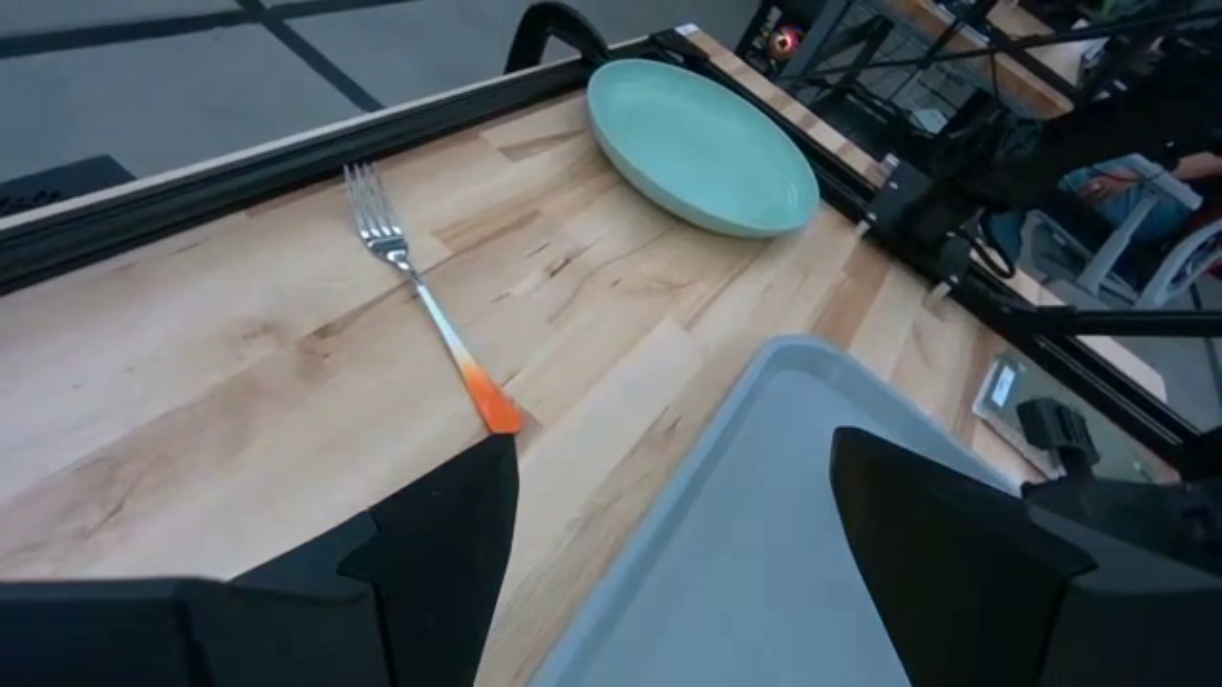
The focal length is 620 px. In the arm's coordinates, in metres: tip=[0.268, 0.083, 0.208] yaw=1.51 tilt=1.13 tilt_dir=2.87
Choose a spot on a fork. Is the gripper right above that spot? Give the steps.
Fork: at (455, 344)
Going straight down, the gripper lands: below the image
Error right in the image ≈ -0.026 m
Error up in the image ≈ 0.196 m
Image right, in the arm's axes = (cos(yaw), sin(yaw)) = (cos(1.51), sin(1.51)) = (0.061, 0.998)
Image up, in the arm's axes = (-sin(yaw), cos(yaw)) = (-0.998, 0.061)
Move = error right × image right + error up × image up = -0.026 × (0.061, 0.998) + 0.196 × (-0.998, 0.061) = (-0.197, -0.014) m
New position = tip + move = (0.268, 0.083) + (-0.197, -0.014) = (0.071, 0.069) m
Distance to move = √((-0.197)² + (-0.014)²) = 0.197 m
Lined up (within 0.02 m)? 0.197 ≥ 0.02, so no
